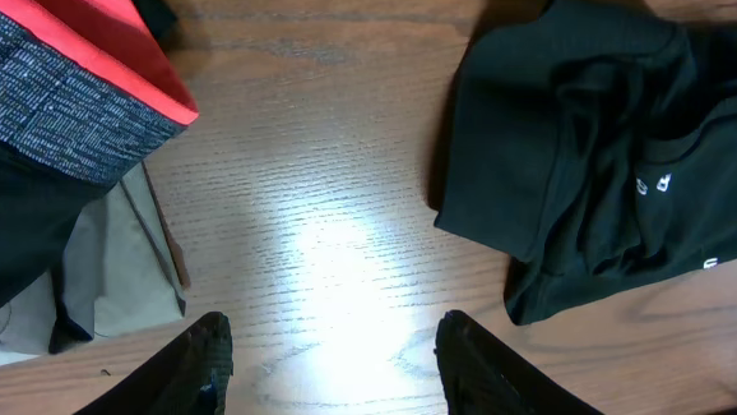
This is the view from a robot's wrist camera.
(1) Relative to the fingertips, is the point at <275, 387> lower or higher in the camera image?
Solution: In the camera image, the point at <275, 387> appears lower than the fingertips.
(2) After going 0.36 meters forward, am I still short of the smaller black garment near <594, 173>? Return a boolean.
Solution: false
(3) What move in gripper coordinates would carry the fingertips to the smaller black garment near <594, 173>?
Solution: Measured from the fingertips in the tool frame, the smaller black garment near <594, 173> lies 14.9 centimeters right, 2.5 centimeters down and 14.5 centimeters forward.
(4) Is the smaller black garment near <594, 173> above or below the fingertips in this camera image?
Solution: In the camera image, the smaller black garment near <594, 173> is above the fingertips.
